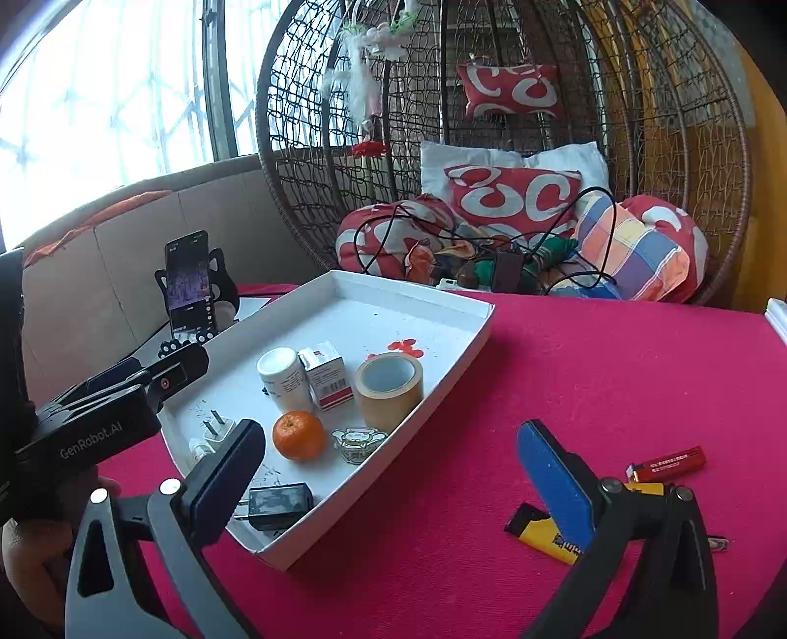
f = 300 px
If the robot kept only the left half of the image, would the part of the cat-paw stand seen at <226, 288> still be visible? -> yes
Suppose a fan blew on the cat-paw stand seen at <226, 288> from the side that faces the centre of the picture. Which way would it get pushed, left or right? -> left
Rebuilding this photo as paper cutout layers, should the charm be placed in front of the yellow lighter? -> no
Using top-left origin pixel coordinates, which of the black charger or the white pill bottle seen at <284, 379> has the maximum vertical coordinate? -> the black charger
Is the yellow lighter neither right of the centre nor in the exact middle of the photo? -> no
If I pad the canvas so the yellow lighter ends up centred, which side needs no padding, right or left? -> left
